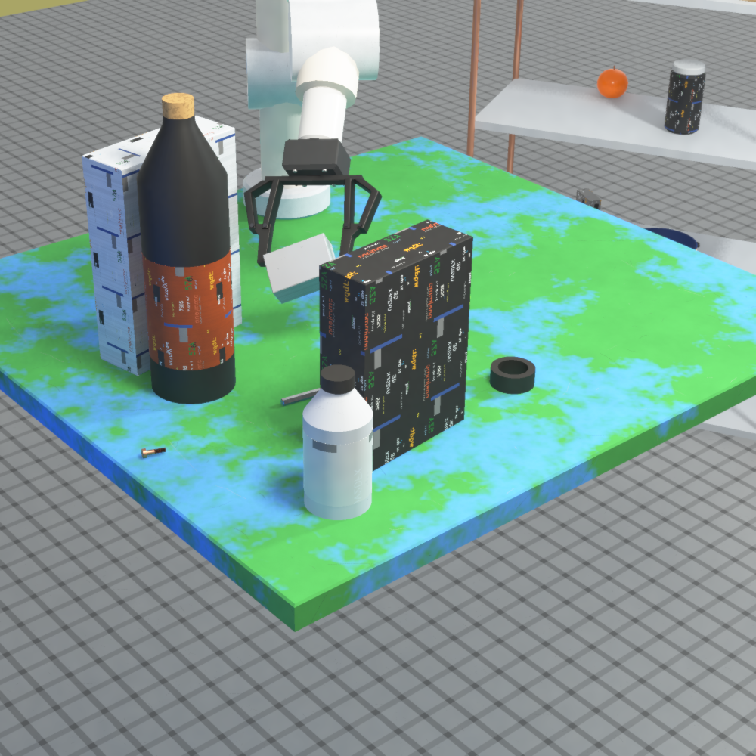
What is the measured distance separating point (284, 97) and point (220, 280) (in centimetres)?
47.3

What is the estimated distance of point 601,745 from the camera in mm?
2391

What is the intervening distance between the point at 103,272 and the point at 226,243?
0.506 ft

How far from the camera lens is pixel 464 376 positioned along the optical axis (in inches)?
56.93

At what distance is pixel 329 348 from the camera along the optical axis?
1.347 metres

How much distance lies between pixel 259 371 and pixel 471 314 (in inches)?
10.70

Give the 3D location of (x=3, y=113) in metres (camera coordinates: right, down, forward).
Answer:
(-1.287, -0.908, 5.001)

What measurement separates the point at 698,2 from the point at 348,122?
2.261 meters

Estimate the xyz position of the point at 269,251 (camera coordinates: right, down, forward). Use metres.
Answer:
(-0.117, -0.137, 1.573)

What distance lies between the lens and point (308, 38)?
5.222 ft

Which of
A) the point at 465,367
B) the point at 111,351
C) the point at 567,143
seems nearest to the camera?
the point at 465,367

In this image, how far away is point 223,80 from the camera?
5344 mm

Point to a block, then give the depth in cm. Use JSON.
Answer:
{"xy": [298, 268], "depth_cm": 153.7}

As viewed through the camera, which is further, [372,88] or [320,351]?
[372,88]

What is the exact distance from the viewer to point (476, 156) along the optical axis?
15.438ft

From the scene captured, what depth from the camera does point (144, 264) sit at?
56.85 inches

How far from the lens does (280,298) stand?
5.089ft

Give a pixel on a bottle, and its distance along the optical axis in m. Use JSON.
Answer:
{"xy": [187, 261], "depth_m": 1.414}

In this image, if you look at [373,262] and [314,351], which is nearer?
[373,262]
